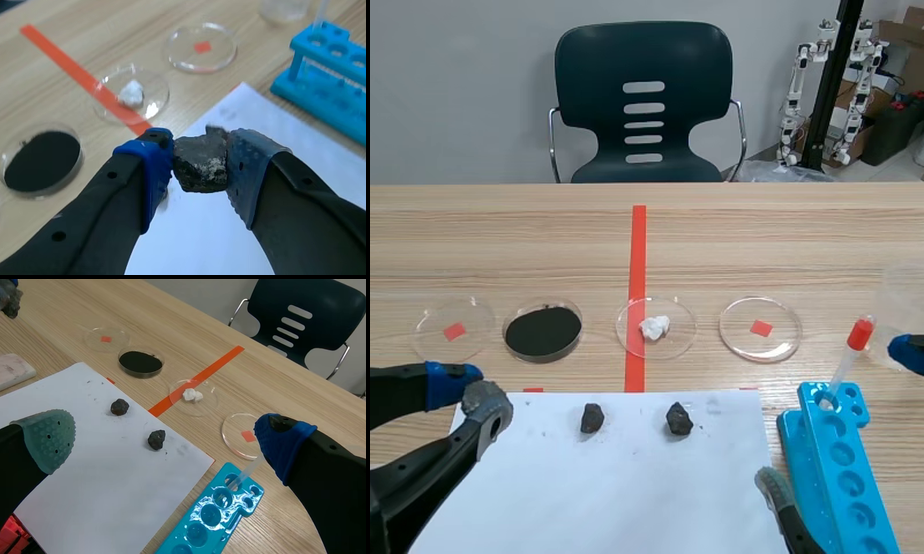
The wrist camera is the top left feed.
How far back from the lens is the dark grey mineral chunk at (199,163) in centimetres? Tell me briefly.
The range from the camera to the dark grey mineral chunk at (199,163) is 14.3 centimetres.
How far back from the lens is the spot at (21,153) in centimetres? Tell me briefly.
The range from the camera to the spot at (21,153) is 33.4 centimetres.
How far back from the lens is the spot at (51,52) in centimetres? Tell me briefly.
The range from the camera to the spot at (51,52) is 43.7 centimetres.
